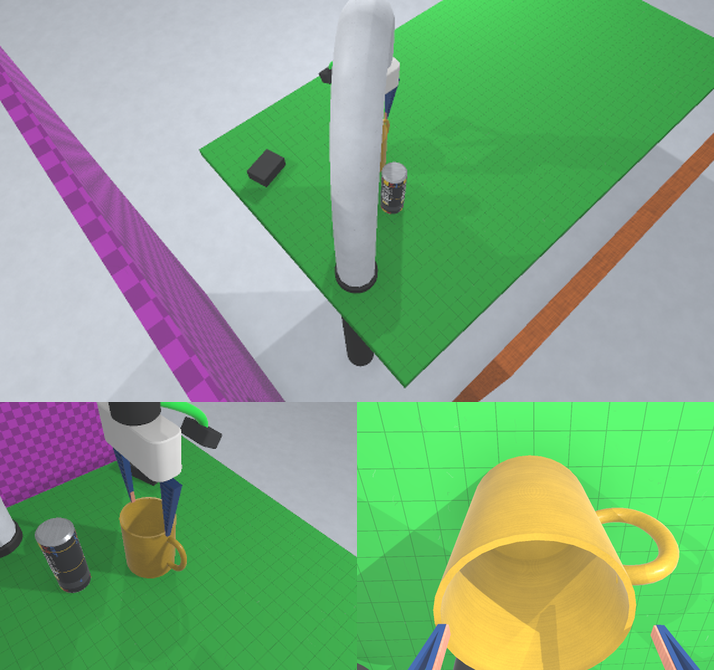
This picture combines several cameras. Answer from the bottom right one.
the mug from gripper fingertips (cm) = 9.2
